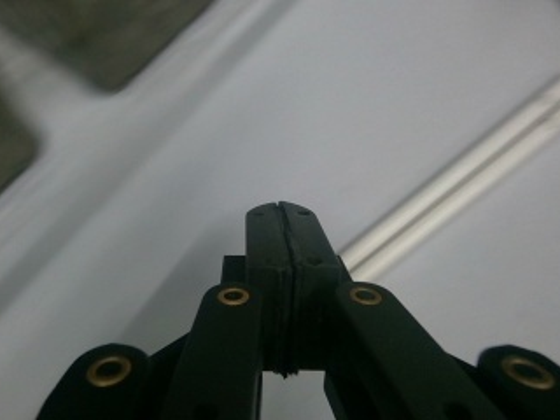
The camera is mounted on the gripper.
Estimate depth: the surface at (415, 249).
5.5 inches
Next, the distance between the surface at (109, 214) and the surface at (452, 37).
6.7 inches
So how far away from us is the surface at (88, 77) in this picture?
5.6 inches
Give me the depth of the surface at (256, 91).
6.2 inches
